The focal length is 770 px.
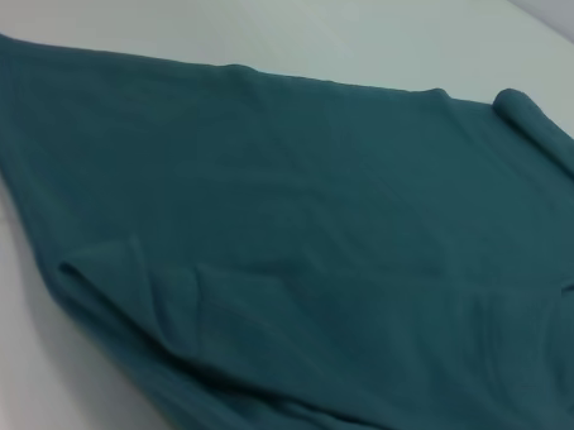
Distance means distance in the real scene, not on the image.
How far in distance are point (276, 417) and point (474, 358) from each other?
11.8 cm

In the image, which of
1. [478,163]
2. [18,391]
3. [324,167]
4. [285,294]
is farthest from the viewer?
[478,163]

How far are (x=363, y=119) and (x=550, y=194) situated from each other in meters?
0.14

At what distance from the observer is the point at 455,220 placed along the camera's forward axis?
1.544 ft

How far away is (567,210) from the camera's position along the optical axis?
1.791 feet

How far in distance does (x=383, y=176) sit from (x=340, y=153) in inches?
1.22

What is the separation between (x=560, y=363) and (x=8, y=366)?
256mm

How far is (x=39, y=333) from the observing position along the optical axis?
277 mm

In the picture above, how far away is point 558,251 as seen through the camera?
1.593 ft

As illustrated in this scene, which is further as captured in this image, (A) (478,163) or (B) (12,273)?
(A) (478,163)

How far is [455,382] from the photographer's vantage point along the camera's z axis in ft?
1.10

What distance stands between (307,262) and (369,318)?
42 millimetres

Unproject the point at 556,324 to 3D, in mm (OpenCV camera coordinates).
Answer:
(141, 57, 410)

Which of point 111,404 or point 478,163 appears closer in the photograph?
point 111,404

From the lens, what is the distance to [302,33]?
666 millimetres

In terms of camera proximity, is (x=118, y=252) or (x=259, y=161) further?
(x=259, y=161)

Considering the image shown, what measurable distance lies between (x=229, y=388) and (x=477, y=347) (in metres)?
0.14

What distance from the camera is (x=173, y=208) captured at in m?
0.37

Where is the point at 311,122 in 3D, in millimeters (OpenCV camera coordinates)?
(17, -63, 516)

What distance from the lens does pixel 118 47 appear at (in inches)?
19.80

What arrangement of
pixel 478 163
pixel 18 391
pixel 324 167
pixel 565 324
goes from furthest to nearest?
pixel 478 163, pixel 324 167, pixel 565 324, pixel 18 391

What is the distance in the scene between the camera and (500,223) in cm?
48.9

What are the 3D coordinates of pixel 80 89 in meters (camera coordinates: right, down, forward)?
(-0.117, -0.072, 0.435)
